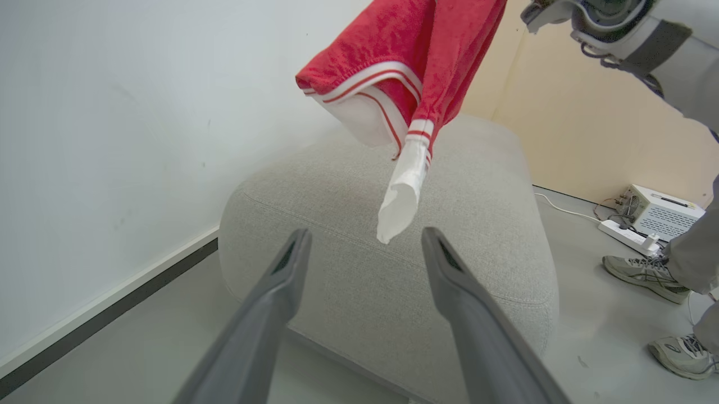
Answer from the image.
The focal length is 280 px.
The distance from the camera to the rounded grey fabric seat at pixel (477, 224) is 42.3 cm.
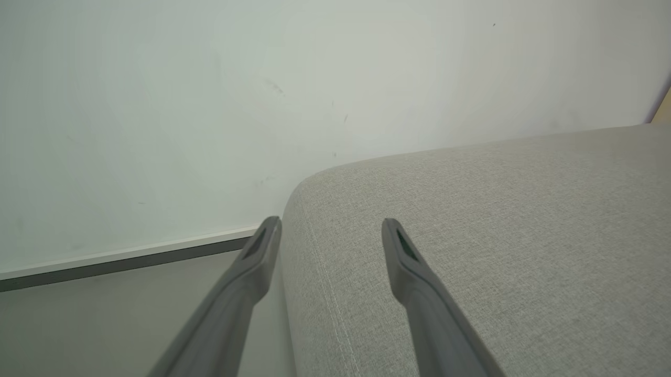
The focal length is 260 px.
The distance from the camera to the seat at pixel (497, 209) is 26.4 cm.
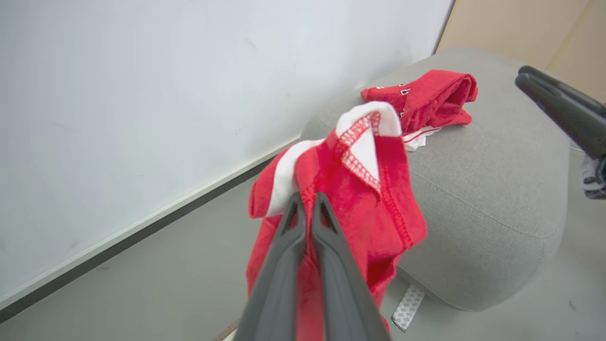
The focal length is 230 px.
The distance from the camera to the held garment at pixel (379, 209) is 11.1 cm.
